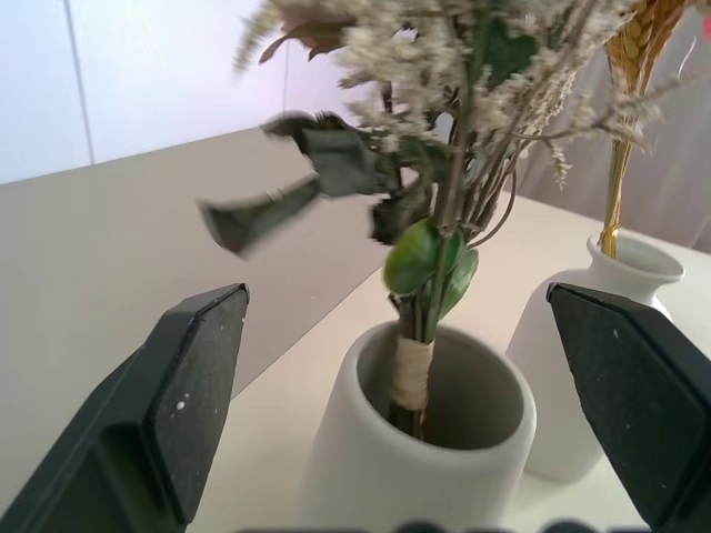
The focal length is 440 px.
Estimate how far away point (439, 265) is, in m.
0.12
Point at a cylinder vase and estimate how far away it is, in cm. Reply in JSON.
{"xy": [416, 444], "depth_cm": 11.4}
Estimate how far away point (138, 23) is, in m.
0.54
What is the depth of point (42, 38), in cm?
45.8
